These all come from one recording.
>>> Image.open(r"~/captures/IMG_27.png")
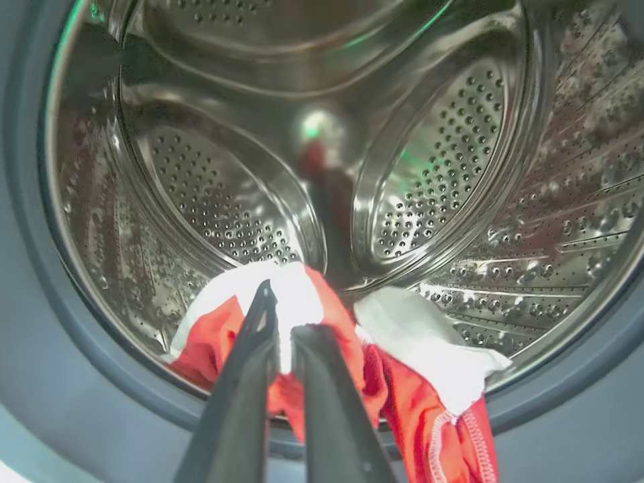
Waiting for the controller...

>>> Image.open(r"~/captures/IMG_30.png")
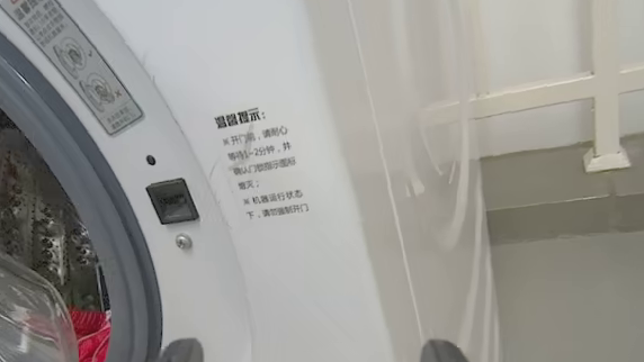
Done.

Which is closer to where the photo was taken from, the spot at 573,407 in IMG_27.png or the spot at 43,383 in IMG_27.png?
spot at 43,383 in IMG_27.png
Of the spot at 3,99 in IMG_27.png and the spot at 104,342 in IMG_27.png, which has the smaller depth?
spot at 3,99 in IMG_27.png
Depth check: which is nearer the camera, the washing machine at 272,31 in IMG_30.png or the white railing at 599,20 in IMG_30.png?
washing machine
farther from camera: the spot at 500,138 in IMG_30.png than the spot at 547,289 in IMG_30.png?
Yes.
